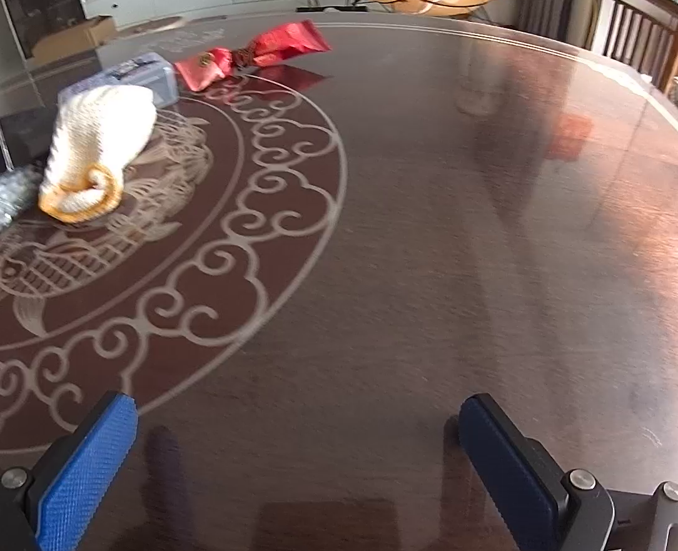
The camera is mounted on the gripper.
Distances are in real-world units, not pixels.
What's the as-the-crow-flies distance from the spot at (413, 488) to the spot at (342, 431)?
about 3.0 cm
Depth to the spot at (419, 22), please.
about 39.7 cm
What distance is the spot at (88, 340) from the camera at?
about 13.2 cm
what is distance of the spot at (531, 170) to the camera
about 20.5 cm
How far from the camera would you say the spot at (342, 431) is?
about 11.6 cm
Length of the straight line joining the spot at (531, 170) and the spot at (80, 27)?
about 309.3 cm
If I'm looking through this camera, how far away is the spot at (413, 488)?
about 10.5 cm
